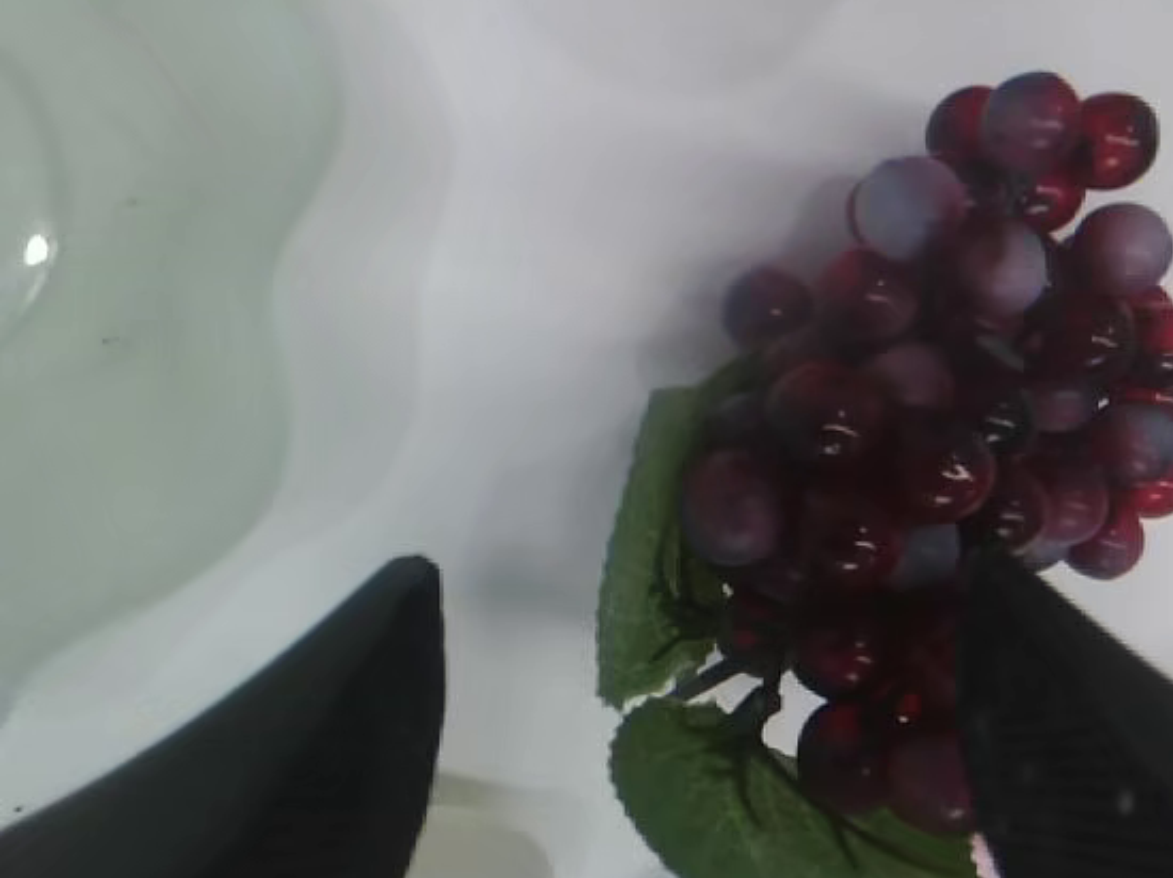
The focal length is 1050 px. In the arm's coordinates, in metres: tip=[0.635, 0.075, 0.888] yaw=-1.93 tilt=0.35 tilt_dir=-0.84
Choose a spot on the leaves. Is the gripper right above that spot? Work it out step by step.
Leaves: at (660, 623)
Where the gripper would land: (643, 523)
Gap right in the picture: about 0.004 m
Gap up in the picture: about -0.019 m
Picture right, in the arm's axes = (cos(yaw), sin(yaw)) = (cos(-1.93), sin(-1.93)) = (-0.352, -0.936)
Picture up, in the arm's axes = (-sin(yaw), cos(yaw)) = (0.936, -0.352)
Move = gap right * picture right + gap up * picture up = 0.004 * (-0.352, -0.936) + (-0.019) * (0.936, -0.352) = (-0.019, 0.003) m
Target = tip + move = (0.635, 0.075) + (-0.019, 0.003) = (0.616, 0.078) m
Length of the move = sqrt((-0.019)^2 + 0.003^2) = 0.019 m
Lined up (within 0.02 m)? 0.019 < 0.02, so yes
